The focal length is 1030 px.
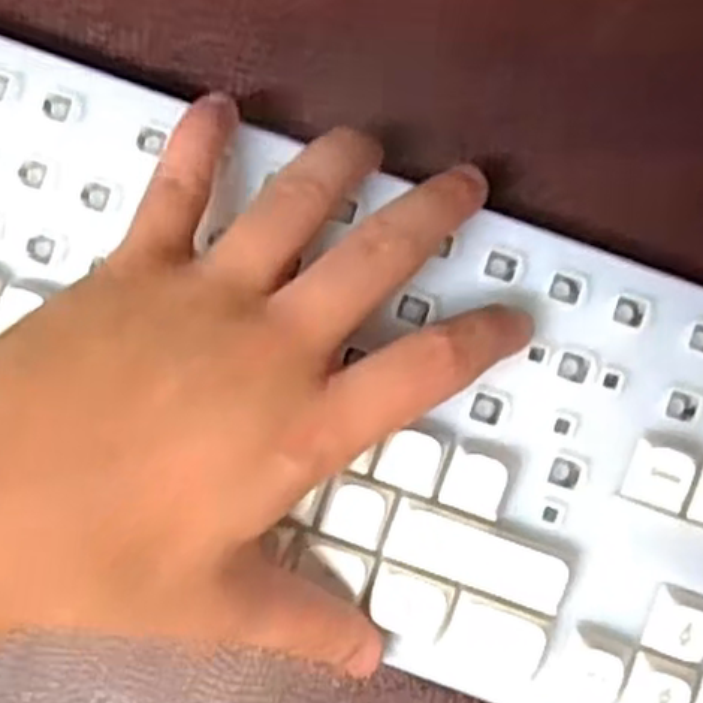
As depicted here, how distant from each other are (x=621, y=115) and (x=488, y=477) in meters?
0.124

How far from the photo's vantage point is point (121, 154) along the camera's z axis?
0.970 feet

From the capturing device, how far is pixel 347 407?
0.243 meters

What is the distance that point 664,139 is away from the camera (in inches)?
12.43

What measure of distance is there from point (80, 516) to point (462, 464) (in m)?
0.107

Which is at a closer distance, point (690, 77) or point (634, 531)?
point (634, 531)

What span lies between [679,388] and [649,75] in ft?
0.333

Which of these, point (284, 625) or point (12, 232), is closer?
point (284, 625)

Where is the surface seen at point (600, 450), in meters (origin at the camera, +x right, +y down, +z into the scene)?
(0.070, 0.028, 0.284)

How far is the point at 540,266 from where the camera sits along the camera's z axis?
28.7cm

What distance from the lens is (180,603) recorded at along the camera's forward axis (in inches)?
9.49

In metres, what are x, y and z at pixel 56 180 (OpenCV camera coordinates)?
(-0.084, -0.049, 0.296)

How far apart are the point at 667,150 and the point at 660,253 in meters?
0.034

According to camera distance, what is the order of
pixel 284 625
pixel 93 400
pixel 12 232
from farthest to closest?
pixel 12 232 > pixel 284 625 > pixel 93 400

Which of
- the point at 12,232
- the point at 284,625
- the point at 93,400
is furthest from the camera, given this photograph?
the point at 12,232

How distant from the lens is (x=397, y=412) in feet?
0.810

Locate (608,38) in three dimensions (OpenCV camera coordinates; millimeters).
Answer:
(80, -97, 315)

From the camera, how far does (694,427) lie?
0.283m

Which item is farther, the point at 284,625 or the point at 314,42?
the point at 314,42

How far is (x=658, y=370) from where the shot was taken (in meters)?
0.284

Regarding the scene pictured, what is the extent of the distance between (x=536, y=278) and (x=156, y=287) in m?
0.107

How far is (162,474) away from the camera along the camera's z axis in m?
0.227

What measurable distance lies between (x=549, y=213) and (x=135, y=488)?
0.508ft
